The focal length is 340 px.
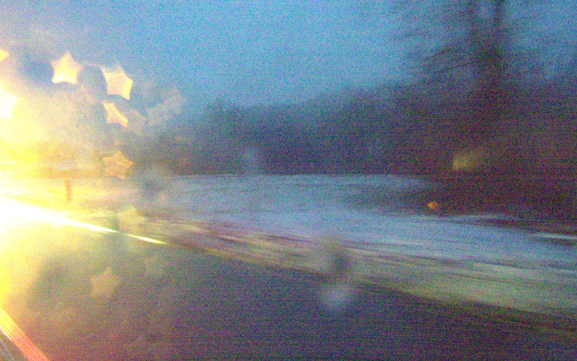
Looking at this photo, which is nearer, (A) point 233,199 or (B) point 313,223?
(B) point 313,223

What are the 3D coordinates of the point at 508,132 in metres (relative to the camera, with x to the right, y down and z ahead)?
(6.48, -1.38, 10.39)

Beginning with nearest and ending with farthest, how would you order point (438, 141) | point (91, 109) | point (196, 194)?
point (91, 109)
point (438, 141)
point (196, 194)

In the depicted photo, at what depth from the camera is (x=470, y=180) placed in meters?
12.2

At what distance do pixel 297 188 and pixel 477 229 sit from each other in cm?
2216

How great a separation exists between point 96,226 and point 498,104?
1468 cm

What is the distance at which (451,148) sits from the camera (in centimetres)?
1185

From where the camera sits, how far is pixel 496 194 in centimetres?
1056

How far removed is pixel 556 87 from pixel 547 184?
4294 millimetres

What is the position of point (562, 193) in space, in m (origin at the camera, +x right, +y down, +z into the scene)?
(8.52, 0.38, 11.05)

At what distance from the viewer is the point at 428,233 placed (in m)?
7.18

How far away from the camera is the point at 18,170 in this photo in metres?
76.5

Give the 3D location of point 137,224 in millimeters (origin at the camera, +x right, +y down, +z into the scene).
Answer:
(-4405, 1244, 9826)

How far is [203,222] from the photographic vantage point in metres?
8.95

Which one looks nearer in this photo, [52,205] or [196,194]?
[52,205]

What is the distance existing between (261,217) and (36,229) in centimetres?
695

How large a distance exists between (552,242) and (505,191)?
4.31m

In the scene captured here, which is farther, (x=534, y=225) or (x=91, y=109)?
(x=534, y=225)

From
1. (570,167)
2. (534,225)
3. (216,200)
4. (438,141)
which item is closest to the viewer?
(534,225)

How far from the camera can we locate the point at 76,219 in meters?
11.6

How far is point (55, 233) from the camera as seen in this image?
9.23 meters

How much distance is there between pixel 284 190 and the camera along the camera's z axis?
26.7 metres

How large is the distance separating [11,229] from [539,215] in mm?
14954
